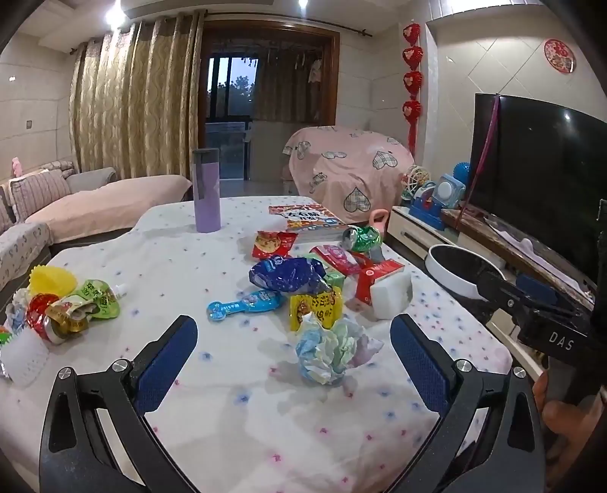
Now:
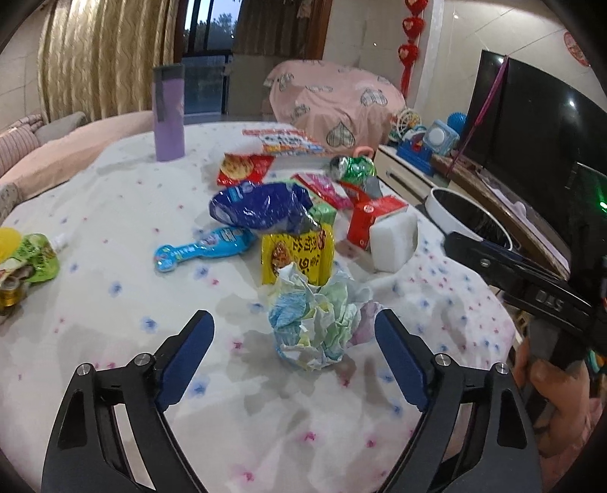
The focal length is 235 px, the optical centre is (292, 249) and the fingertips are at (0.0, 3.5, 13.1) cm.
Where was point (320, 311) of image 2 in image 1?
[328, 340]
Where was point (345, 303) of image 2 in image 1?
[346, 336]
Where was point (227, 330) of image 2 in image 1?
[266, 360]
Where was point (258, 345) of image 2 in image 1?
[288, 370]
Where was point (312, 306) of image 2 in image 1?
[324, 338]
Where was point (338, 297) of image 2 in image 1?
[341, 333]
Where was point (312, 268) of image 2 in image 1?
[326, 318]
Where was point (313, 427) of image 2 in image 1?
[326, 424]
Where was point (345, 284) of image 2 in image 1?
[346, 325]
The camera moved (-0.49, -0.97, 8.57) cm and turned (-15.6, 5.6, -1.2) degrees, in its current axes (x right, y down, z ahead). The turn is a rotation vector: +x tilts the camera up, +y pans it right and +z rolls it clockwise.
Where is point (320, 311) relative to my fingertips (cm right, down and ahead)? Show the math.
Match in image 1: (328, 340)
Lens distortion: too large to triangulate
Estimated depth ≈ 12.9 cm
Right of the camera = (x - centre x) · depth / focal length = (320 - 292) · 12.9 / 235 = 1.5 cm
Down from the camera = (y - centre y) · depth / focal length = (311 - 249) · 12.9 / 235 = 3.4 cm
From the fingertips = (right, down, depth) - fingertips = (1.5, 3.4, 12.9) - (0.0, 3.5, 13.1) = (1.5, -0.1, -0.2) cm
Between the fingers? yes
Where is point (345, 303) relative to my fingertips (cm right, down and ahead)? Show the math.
Match in image 1: (346, 336)
Lens distortion: too large to triangulate
Estimated depth ≈ 14.4 cm
Right of the camera ≈ 3.4 cm
Down from the camera ≈ 3.5 cm
From the fingertips = (right, down, depth) - fingertips = (3.4, 3.5, 14.4) - (0.0, 3.5, 13.1) = (3.4, 0.0, 1.3) cm
Between the fingers? maybe
